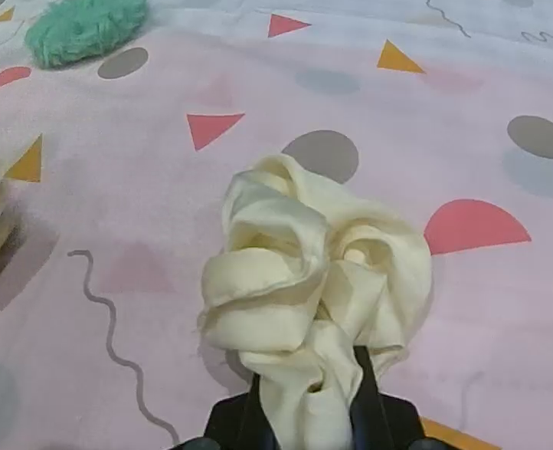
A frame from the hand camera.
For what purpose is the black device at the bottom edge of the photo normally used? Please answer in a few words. Gripping and holding objects.
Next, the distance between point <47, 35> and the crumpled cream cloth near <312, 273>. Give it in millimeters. 252
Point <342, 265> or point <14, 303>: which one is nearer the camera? point <342, 265>
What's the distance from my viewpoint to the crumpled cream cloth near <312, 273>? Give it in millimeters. 98
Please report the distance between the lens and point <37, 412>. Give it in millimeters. 119
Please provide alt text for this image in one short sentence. A bunched cream fabric item is positioned at a black gripper above a pale pink patterned sheet.
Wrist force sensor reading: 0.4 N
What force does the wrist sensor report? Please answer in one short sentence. The wrist force sensor reports 0.4 N.
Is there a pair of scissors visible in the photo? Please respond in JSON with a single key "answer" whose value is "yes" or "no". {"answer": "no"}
